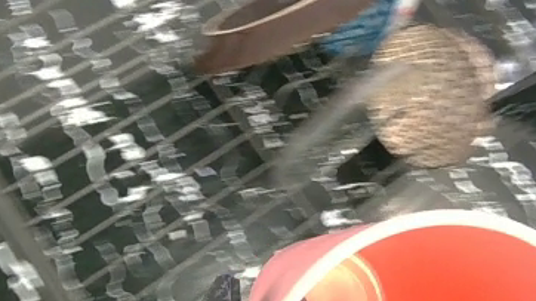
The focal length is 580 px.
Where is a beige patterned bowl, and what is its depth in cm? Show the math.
Position in the image: (433, 92)
Endpoints: (419, 167), (442, 28)
Size in pixels = sqrt((442 - 419)^2 + (167 - 28)^2) = 141 px
Actual size ≈ 11.7 cm
Depth = focal length * actual size / size in pixels = 580 * 11.7 / 141 = 48.1 cm
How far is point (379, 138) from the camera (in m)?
0.543
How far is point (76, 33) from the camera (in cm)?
49.3
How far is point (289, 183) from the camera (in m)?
0.513
